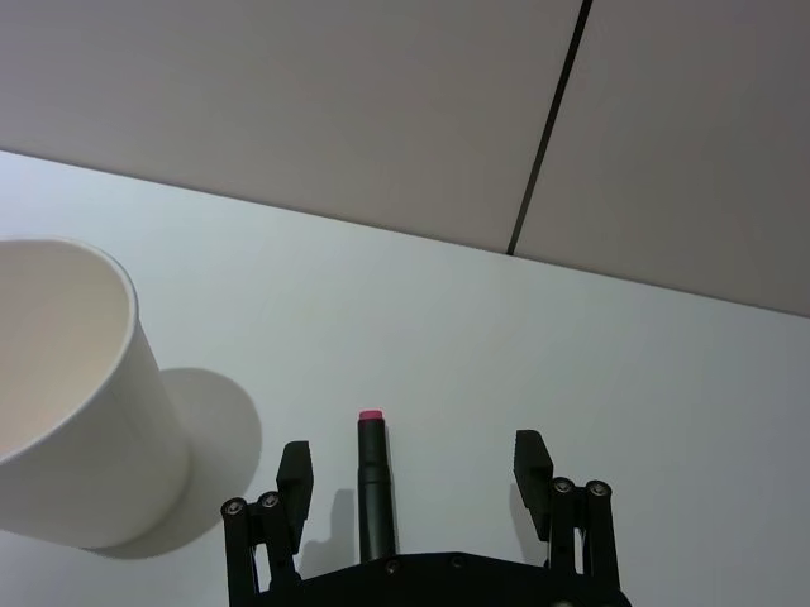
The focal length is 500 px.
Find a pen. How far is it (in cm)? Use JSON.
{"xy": [373, 487], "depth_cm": 22.1}
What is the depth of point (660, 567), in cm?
24.0
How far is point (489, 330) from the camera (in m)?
0.302
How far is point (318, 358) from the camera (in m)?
0.286
